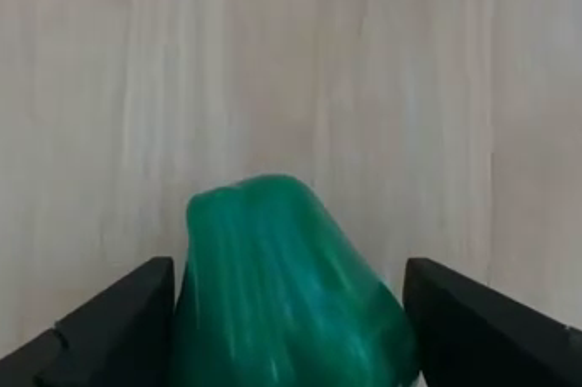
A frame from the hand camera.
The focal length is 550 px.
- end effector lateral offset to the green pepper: Left 0.1 inches
